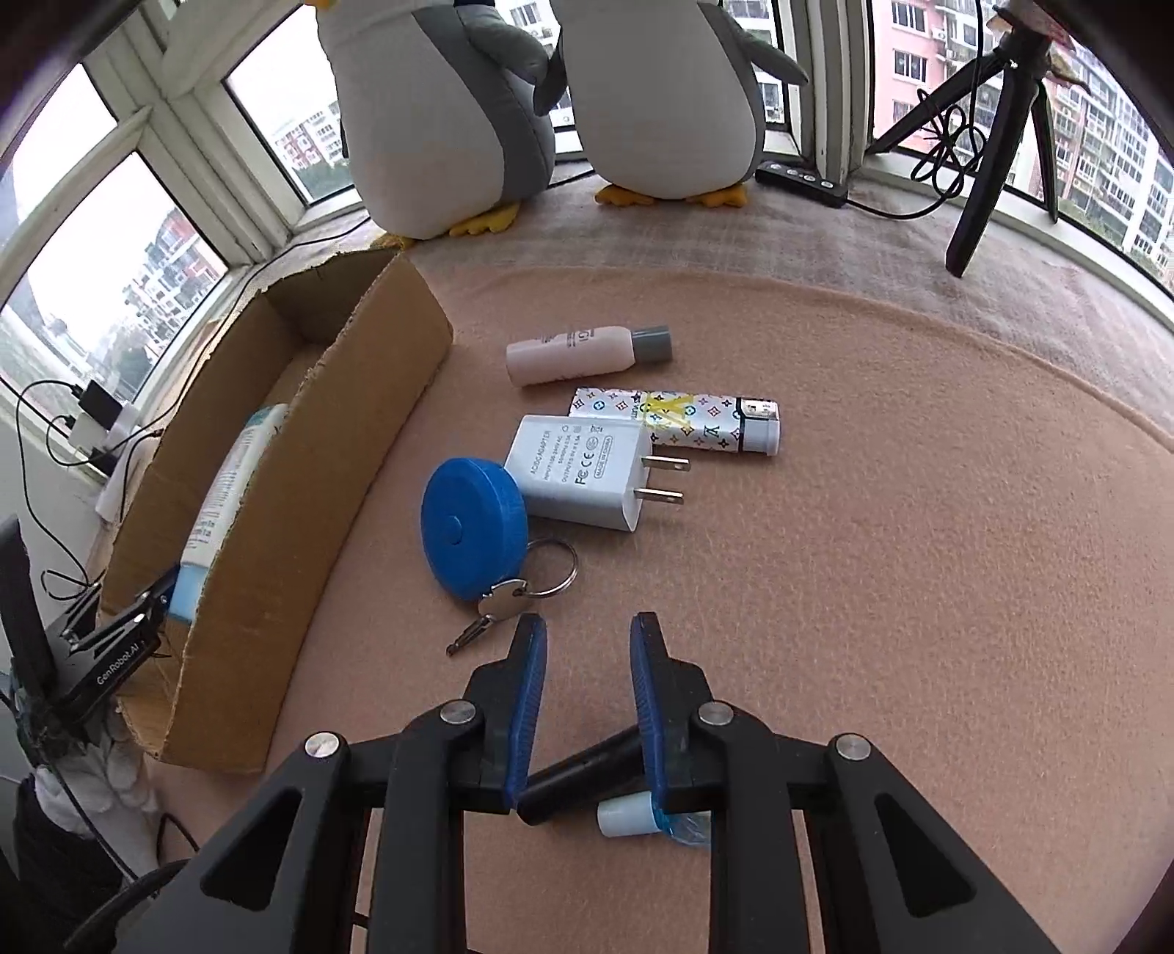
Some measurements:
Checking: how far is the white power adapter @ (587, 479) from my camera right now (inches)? 5.8 in
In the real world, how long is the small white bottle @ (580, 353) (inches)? 2.8 in
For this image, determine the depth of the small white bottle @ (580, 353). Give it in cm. 18.2 cm
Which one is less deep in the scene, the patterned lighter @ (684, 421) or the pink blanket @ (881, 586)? The pink blanket
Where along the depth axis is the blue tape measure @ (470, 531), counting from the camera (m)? 0.147 m
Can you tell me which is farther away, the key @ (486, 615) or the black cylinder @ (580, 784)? The key
